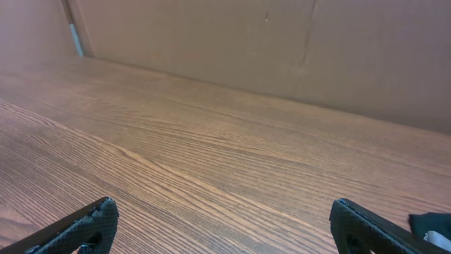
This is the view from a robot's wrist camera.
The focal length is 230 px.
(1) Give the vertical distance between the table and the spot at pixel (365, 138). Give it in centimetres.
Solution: 0.0 cm
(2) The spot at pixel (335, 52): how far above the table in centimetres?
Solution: 14.0 cm
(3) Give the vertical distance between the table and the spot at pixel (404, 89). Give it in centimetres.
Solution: 8.1 cm
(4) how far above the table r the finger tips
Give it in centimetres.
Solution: 17.4 cm
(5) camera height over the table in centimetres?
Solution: 25.2 cm
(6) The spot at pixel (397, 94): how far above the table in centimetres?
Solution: 6.7 cm
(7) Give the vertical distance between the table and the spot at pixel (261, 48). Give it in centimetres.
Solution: 12.6 cm
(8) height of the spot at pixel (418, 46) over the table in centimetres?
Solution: 16.9 cm
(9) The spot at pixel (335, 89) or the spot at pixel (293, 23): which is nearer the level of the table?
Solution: the spot at pixel (335, 89)
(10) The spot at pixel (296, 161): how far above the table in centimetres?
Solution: 0.0 cm
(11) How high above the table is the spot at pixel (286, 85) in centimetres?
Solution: 3.8 cm
